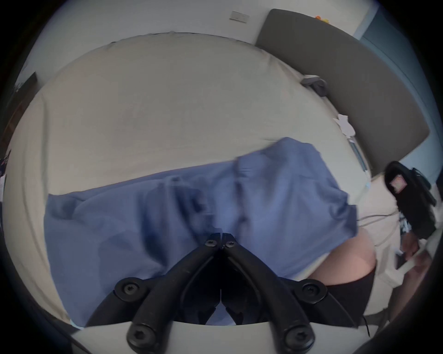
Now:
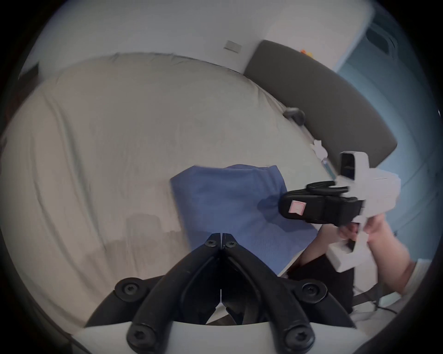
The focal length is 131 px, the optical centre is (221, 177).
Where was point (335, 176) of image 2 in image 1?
[362, 159]
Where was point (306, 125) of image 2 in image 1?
[329, 97]
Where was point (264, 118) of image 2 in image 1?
[271, 81]
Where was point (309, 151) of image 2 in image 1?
[333, 126]
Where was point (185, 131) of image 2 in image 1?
[142, 101]
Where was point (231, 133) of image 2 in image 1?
[211, 95]
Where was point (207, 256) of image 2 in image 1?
on the gripper
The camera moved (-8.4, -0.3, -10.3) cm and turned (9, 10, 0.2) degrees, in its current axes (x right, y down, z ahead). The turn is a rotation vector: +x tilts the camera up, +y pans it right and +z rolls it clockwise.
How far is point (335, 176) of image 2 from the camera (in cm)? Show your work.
Same point in image 1: (362, 159)
Lens distortion: too large to triangulate
Depth ≈ 58.5 cm
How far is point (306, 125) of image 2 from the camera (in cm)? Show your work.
Same point in image 1: (329, 97)
Lens distortion: too large to triangulate
Depth ≈ 77.5 cm
